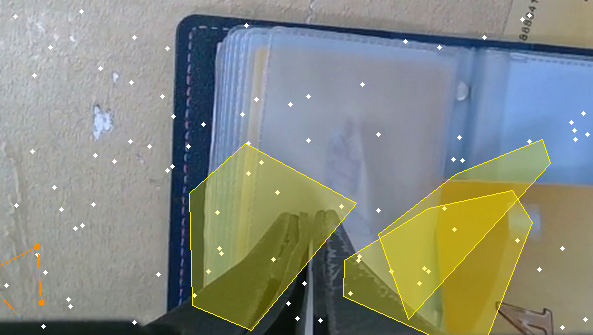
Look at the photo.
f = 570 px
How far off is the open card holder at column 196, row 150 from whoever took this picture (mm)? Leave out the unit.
158

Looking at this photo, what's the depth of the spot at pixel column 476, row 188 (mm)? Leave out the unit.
158

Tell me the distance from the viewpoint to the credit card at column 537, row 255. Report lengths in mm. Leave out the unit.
156

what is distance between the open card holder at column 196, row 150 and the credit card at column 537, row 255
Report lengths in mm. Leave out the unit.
99

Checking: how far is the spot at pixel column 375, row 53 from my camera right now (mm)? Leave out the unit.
153

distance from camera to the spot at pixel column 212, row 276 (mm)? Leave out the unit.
164

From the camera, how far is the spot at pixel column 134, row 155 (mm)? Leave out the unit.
159

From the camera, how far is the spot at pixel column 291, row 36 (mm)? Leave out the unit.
150

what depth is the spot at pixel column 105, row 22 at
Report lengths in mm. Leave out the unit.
151

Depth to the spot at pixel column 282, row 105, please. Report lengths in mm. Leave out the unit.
154

